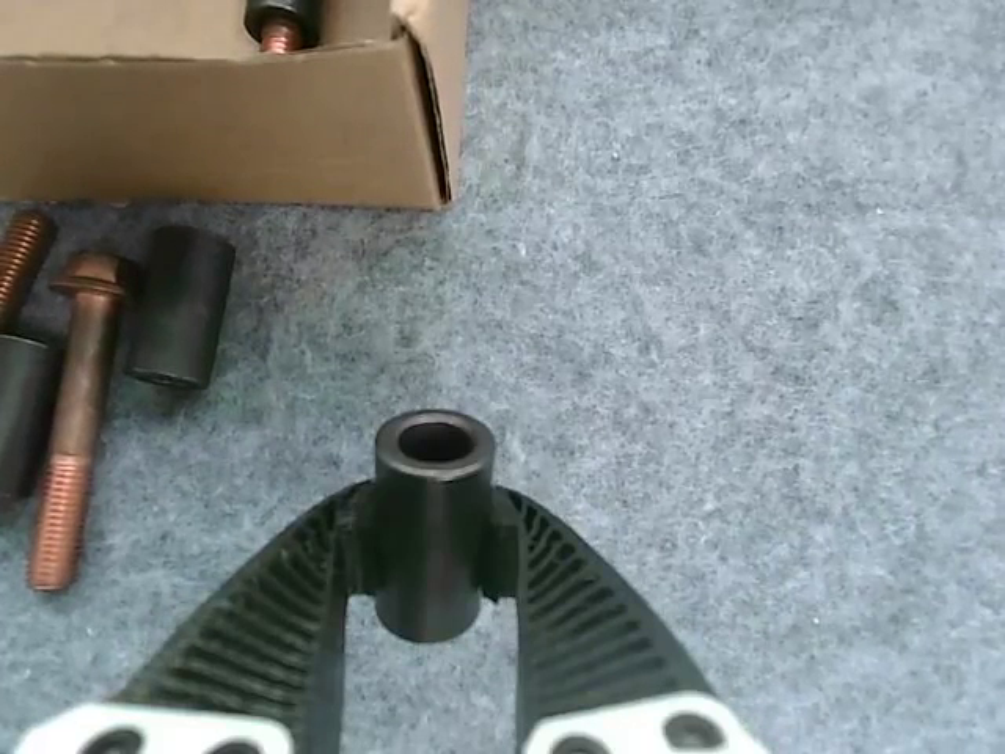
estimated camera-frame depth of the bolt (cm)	16
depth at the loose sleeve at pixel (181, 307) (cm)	16
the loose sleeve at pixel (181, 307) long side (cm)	4
